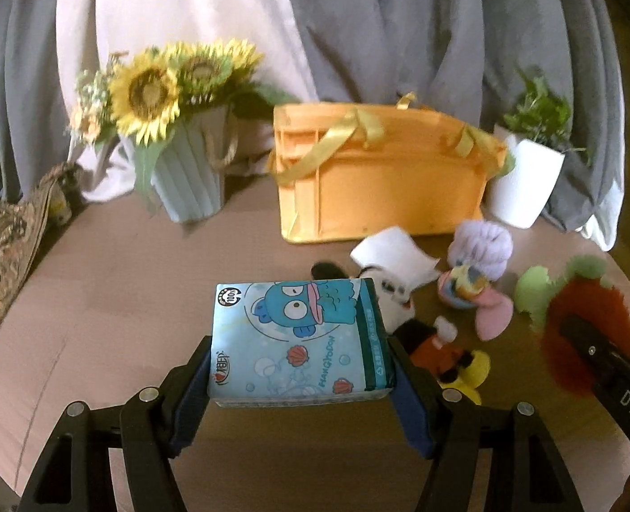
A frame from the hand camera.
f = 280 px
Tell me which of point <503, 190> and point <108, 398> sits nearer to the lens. point <108, 398>
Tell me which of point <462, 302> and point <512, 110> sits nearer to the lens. point <462, 302>
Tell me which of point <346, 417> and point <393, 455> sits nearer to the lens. point <393, 455>
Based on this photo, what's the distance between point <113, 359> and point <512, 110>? about 73.4 cm
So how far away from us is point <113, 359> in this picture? about 19.7 cm
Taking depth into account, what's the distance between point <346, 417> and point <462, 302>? about 14.8 cm
